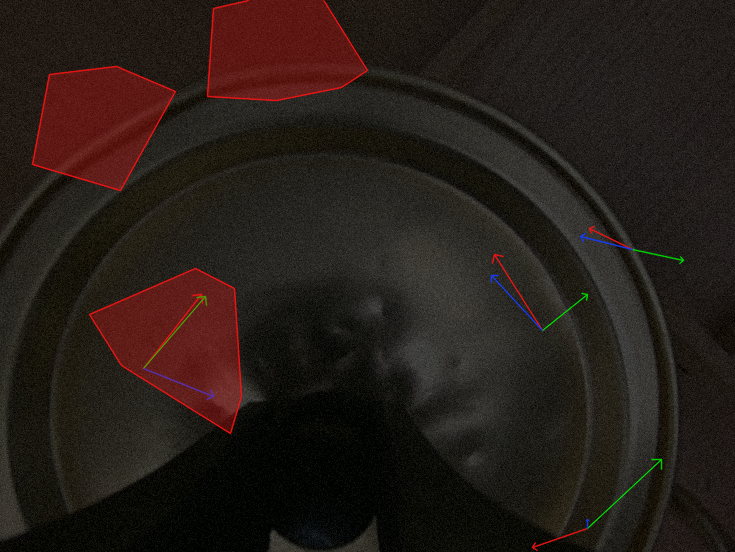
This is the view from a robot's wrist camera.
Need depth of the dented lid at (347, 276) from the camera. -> Its depth is about 5.1 inches.
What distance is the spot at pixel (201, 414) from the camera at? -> It's roughly 5.2 inches from the lens.
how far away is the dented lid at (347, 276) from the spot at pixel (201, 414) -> About 1.9 inches.
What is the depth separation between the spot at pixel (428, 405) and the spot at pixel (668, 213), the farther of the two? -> The gap is 2.9 inches.
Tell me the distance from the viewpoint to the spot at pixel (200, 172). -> Estimated at 4.9 inches.
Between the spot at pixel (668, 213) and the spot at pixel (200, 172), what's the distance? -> Just about 6.9 inches.
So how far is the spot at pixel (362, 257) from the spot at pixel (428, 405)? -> That's roughly 1.6 inches.
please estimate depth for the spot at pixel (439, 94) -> I'd say 4.8 inches.
